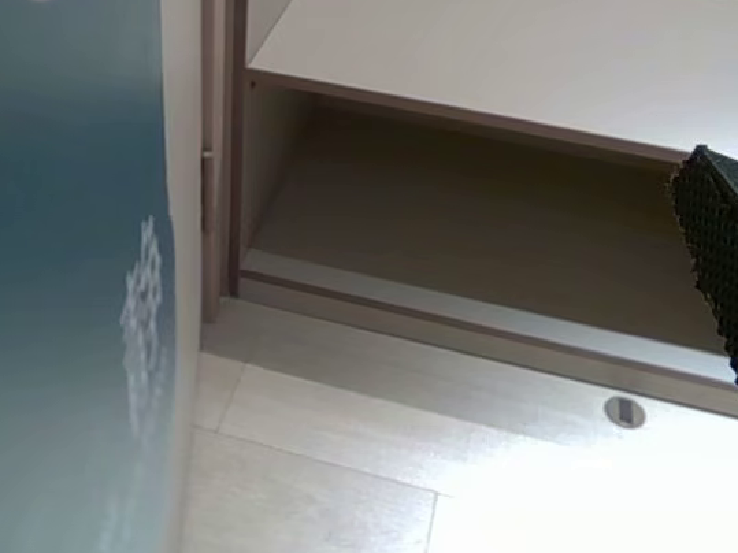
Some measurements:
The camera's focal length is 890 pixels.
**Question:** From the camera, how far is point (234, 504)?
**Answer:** 110.2 cm.

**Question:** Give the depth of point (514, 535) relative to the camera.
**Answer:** 112.6 cm.

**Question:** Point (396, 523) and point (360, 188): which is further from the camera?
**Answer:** Point (360, 188).

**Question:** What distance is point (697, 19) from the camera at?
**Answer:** 123.4 cm.

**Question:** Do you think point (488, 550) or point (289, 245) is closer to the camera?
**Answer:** Point (488, 550).

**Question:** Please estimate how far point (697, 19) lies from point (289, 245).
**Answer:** 66.0 cm.

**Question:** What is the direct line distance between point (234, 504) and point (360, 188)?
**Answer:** 60.5 cm.

